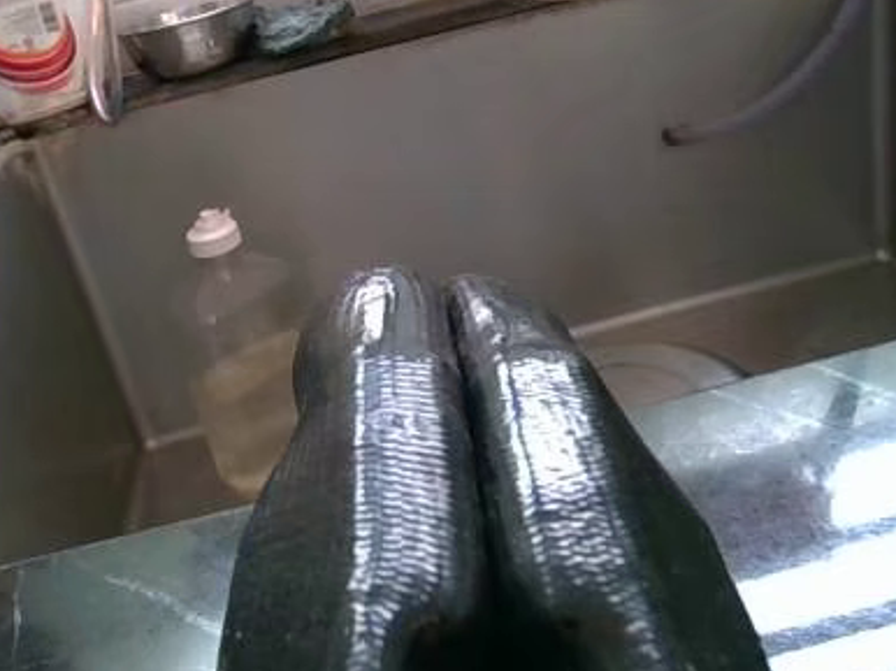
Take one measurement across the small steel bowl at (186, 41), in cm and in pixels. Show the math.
Actual size ≈ 7.3 cm
Endpoints: (134, 55), (253, 24)
Apparent size = √((253 − 134)² + (55 − 24)²) = 123 px
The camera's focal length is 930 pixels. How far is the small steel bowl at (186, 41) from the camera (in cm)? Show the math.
Depth = focal length × actual size / apparent size = 930 × 7.3 / 123 = 55.2 cm
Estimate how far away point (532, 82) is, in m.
0.558
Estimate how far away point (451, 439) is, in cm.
6.7
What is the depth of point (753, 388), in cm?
15.0
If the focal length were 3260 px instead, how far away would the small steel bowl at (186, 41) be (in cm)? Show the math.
Depth = focal length × actual size / apparent size = 3260 × 7.3 / 123 = 193.5 cm
